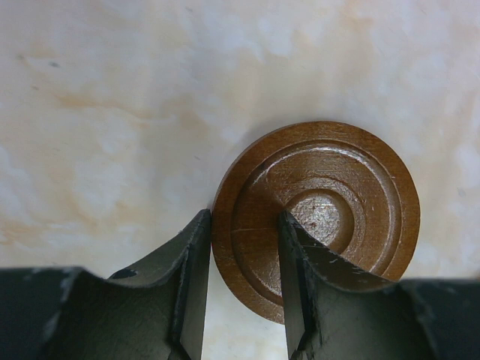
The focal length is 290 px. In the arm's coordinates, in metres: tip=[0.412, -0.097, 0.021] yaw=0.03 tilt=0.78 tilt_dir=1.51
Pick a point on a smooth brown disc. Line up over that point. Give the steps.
Smooth brown disc: at (346, 185)
Going straight down, the gripper lands at: (245, 218)
Error right in the picture ≈ 0.050 m
Error up in the picture ≈ 0.017 m
Picture right, in the arm's axes = (cos(yaw), sin(yaw)) = (cos(0.03), sin(0.03)) = (1.000, 0.030)
Picture up, in the arm's axes = (-sin(yaw), cos(yaw)) = (-0.030, 1.000)
Move = error right · picture right + error up · picture up = 0.050 · (1.000, 0.030) + 0.017 · (-0.030, 1.000) = (0.049, 0.019) m
Target = tip + move = (0.412, -0.097) + (0.049, 0.019) = (0.461, -0.078) m
Length of the move = √(0.049² + 0.019²) = 0.053 m
Lined up to begin with (within 0.02 m)? 0.053 ≥ 0.02, so no
